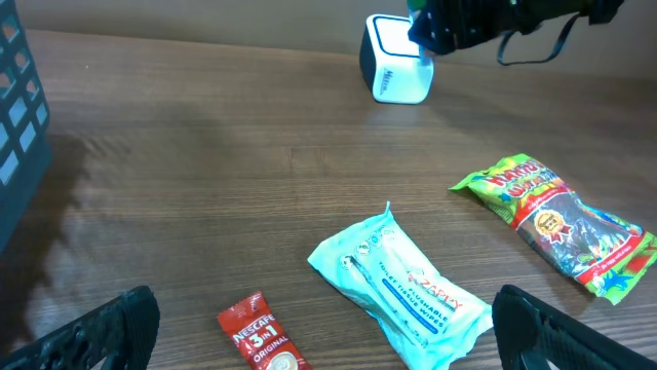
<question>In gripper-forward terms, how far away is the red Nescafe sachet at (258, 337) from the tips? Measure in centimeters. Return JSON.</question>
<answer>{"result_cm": 7.8}</answer>
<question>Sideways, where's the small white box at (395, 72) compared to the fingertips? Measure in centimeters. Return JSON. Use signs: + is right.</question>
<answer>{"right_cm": 9.2}</answer>
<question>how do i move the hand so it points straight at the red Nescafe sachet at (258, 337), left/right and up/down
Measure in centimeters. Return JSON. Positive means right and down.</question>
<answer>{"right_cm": -4.5, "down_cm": 11.0}</answer>
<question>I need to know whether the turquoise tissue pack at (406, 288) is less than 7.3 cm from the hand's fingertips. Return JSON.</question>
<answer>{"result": false}</answer>
